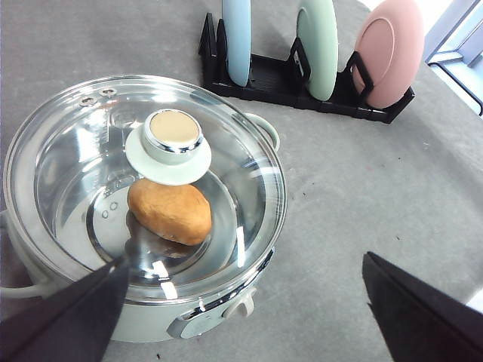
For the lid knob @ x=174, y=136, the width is 6.1 centimeters.
